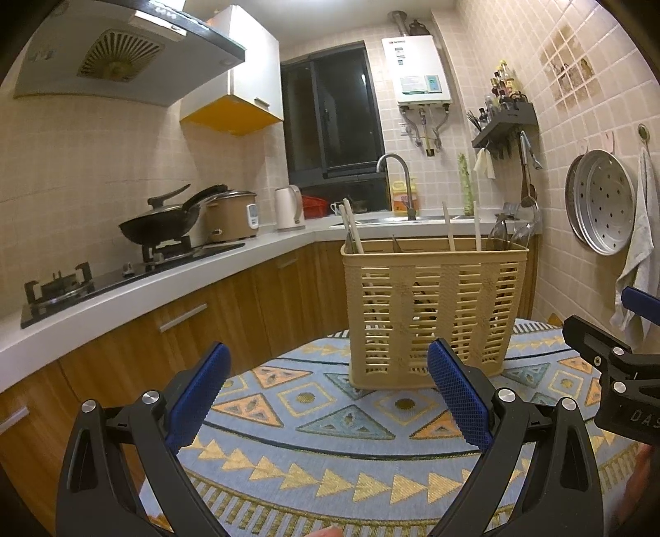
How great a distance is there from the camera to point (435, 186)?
1.443 m

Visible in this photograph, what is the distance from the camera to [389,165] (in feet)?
4.877

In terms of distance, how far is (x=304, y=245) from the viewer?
1.074m

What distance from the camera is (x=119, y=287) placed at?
39.3 cm

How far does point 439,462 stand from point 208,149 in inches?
62.35

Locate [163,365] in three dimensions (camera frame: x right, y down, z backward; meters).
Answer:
(-0.343, 0.189, -0.419)

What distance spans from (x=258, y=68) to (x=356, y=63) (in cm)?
79.5

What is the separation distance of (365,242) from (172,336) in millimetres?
441

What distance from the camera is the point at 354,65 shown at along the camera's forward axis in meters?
1.404

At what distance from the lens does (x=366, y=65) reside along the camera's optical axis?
1366 mm

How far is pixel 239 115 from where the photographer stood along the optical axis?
1152 millimetres

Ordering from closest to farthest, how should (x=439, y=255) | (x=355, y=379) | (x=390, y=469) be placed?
(x=390, y=469)
(x=439, y=255)
(x=355, y=379)

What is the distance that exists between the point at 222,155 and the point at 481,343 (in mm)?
1589

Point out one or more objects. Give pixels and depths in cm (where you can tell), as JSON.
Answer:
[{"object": "gas stove", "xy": [124, 269]}, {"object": "beige rice cooker", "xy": [231, 217], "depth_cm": 113.8}, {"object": "black wok", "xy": [159, 225], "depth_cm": 65.3}, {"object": "white kettle", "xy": [290, 207], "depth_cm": 131.7}]

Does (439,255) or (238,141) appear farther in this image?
(238,141)

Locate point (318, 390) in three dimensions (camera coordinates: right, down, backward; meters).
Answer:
(-0.012, 0.129, -0.259)

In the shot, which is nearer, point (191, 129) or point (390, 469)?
point (390, 469)

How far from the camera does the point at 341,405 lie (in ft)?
0.771
